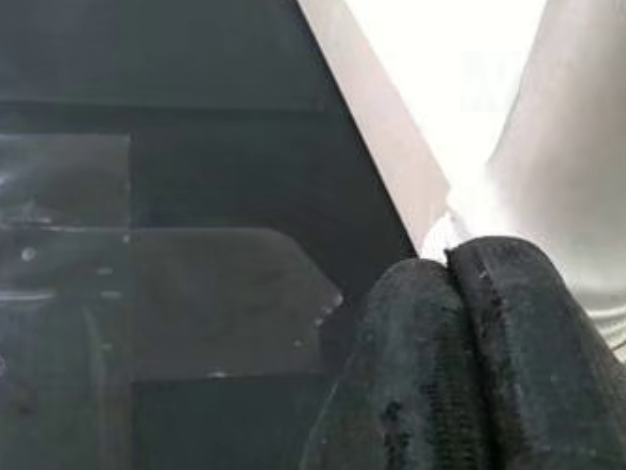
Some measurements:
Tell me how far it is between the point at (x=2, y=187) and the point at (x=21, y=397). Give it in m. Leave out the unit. 0.077
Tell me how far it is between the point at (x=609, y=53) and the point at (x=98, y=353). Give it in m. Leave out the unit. 0.131
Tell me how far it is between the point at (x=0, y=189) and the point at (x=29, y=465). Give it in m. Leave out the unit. 0.093
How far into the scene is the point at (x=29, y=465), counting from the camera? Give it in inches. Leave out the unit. 6.4
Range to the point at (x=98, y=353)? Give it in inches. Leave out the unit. 7.3
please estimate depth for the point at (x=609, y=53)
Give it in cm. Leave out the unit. 11.7
